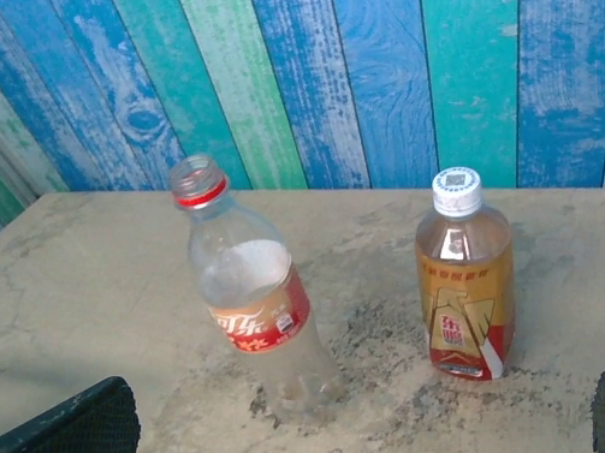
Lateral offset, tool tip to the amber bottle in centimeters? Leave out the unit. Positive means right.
6
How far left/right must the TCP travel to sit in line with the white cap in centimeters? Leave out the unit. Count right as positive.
6
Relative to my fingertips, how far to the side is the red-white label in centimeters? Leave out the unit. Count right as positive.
-6
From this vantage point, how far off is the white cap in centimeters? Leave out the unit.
28
